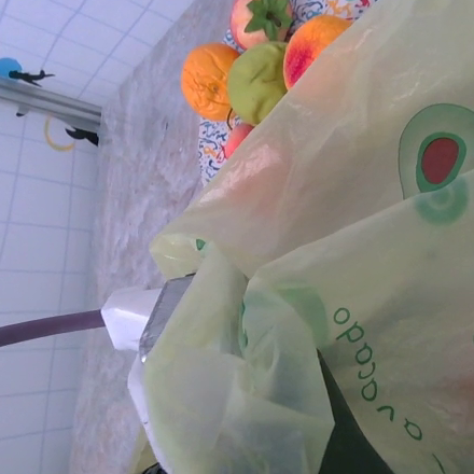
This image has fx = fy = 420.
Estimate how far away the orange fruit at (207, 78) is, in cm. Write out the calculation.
Physical span ≈ 6.4 cm
Endpoints: (201, 115), (213, 43)
Span in the image = sqrt((213 - 201)^2 + (115 - 43)^2) = 73 px
Depth = focal length * physical span / span in the image = 420 * 6.4 / 73 = 36.8 cm
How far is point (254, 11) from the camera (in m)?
0.337
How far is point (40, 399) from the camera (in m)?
0.711
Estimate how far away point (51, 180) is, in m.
0.800
